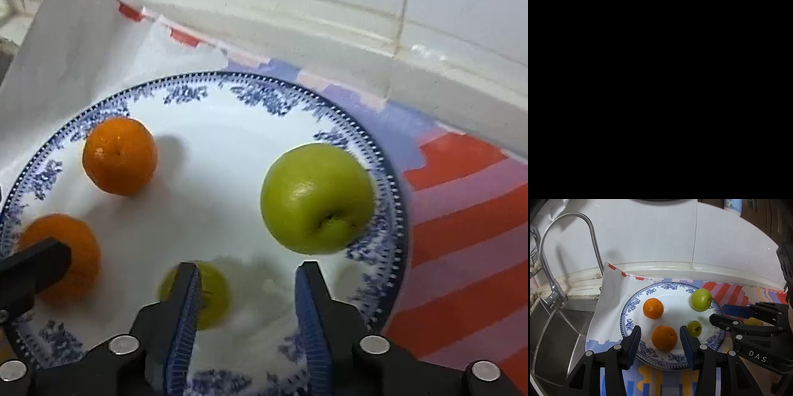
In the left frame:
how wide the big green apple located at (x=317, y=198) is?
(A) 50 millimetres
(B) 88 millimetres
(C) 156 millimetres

A

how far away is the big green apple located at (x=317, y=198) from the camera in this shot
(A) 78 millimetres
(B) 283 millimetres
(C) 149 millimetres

C

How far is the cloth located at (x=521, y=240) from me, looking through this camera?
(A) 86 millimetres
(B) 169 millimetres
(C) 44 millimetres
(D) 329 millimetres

B

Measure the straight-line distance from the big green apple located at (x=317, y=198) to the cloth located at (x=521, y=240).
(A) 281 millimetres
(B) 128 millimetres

B

